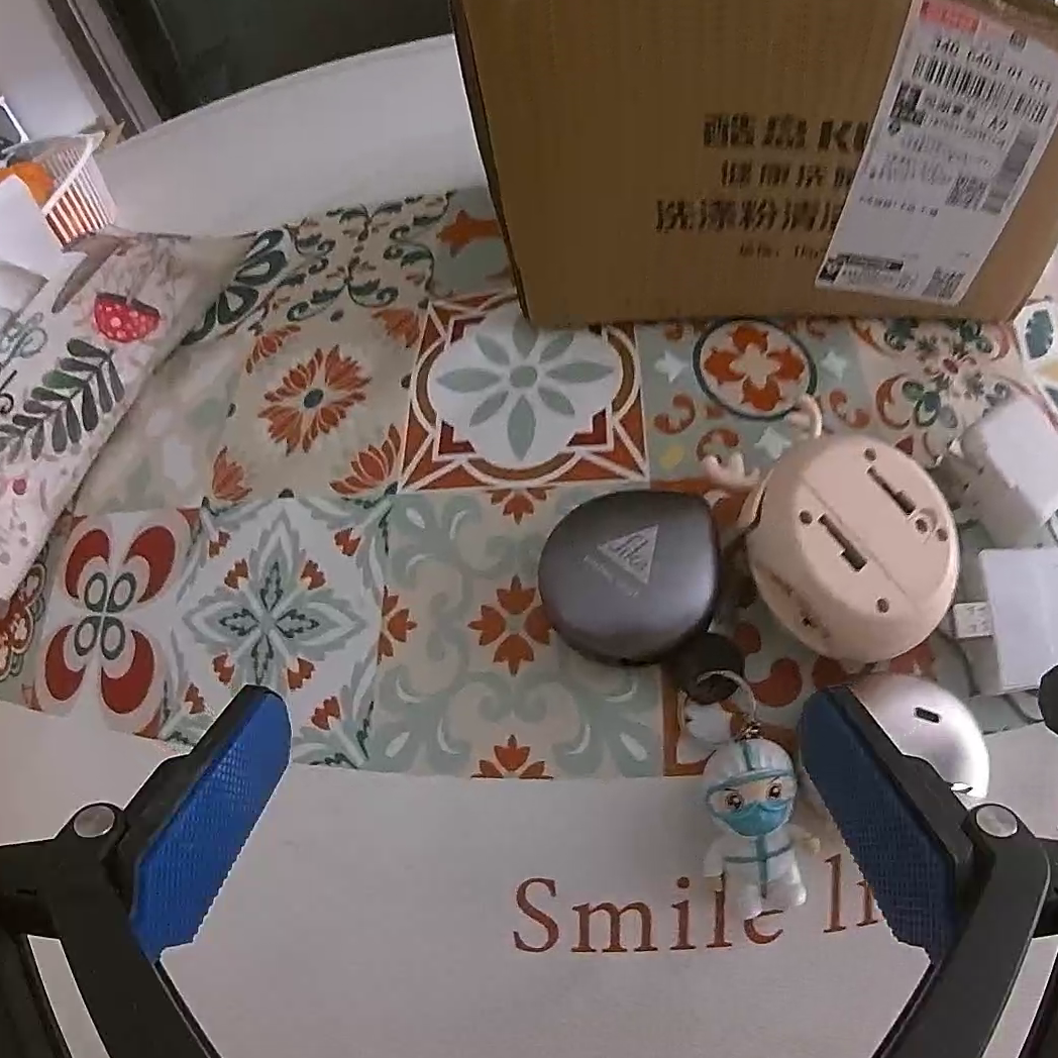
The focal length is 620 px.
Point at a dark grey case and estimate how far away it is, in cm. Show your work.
Position in the image: (632, 564)
Endpoints: (538, 576), (717, 576)
Apparent size = 717 − 538 = 179 px
Actual size ≈ 5.2 cm
Distance = focal length × actual size ÷ apparent size = 620 × 5.2 ÷ 179 = 18.0 cm
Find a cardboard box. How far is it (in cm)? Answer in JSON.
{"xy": [728, 109], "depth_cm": 15.2}
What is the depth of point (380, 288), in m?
0.28
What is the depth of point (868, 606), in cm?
15.4
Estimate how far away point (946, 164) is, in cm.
15.6
